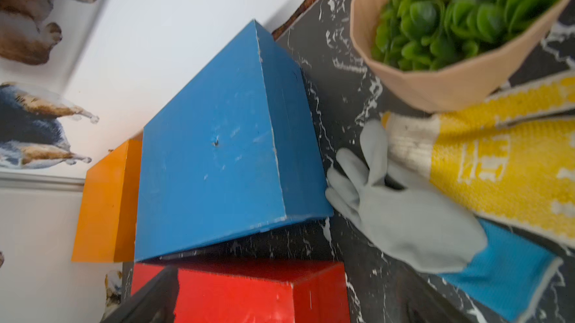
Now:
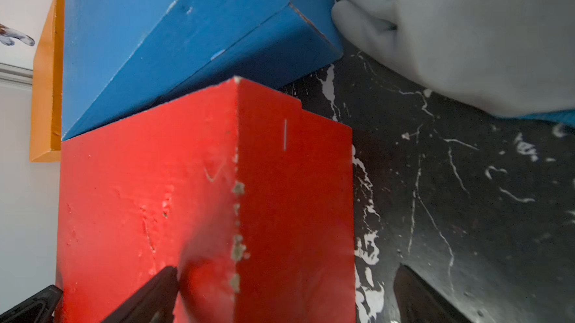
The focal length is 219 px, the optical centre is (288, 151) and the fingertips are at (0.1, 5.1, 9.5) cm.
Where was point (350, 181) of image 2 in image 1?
[346, 299]
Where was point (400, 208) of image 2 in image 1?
[377, 319]
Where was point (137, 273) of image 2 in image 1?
out of view
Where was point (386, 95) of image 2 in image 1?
[361, 244]
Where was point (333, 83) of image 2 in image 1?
[329, 230]
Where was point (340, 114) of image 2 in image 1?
[336, 251]
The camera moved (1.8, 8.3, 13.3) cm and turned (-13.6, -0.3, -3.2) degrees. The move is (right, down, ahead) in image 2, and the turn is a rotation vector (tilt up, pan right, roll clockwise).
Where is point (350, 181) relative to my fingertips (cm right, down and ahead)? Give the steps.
Match in image 1: (346, 299)
Lens distortion: small, but non-square pixels can throw off triangulation
Estimated depth ≈ 15.0 cm
Right of the camera ≈ 4.2 cm
Down from the camera ≈ 1.9 cm
Offset = (right, down, depth) - fingertips = (4.2, 1.9, 15.0) - (0.1, 5.1, 9.5) = (4.1, -3.2, 5.5) cm
Between the fingers? no
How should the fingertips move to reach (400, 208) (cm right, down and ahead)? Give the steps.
Match in image 1: (377, 319)
Lens distortion: small, but non-square pixels can throw off triangulation
Estimated depth ≈ 14.6 cm
Right of the camera ≈ 7.5 cm
Down from the camera ≈ 3.6 cm
Offset = (right, down, depth) - fingertips = (7.5, 3.6, 14.6) - (0.1, 5.1, 9.5) = (7.4, -1.5, 5.1) cm
Between the fingers? no
